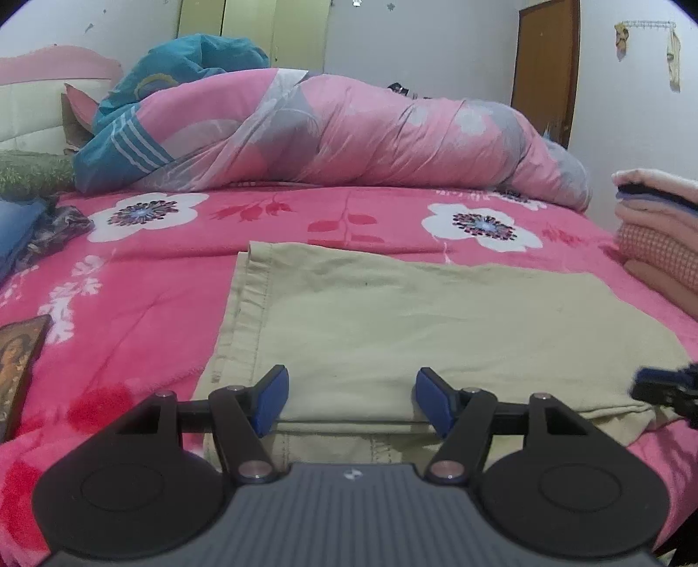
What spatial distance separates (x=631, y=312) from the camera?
287 mm

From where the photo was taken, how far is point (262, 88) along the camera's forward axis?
0.550m

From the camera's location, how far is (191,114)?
20.33 inches

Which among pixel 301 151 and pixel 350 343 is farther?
pixel 301 151

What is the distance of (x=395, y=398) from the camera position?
0.492 feet

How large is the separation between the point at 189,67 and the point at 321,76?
32.4 centimetres

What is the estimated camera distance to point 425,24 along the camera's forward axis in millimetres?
1864

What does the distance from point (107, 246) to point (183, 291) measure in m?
0.206

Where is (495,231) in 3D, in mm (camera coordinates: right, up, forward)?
(263, 122, 544)

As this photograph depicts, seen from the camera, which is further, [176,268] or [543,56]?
[543,56]

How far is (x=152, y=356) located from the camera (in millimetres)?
198

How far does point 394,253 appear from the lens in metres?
0.414

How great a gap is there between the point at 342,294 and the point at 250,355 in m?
0.094

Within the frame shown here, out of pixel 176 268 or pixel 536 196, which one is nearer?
pixel 176 268

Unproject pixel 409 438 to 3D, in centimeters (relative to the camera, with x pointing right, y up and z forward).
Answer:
(2.7, -6.4, 13.7)

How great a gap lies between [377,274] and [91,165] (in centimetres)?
70.5

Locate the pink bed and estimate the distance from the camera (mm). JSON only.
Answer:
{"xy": [131, 314], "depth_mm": 235}

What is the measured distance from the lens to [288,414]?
13.8 cm

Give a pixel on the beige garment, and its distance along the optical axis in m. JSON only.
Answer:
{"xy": [436, 332], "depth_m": 0.217}
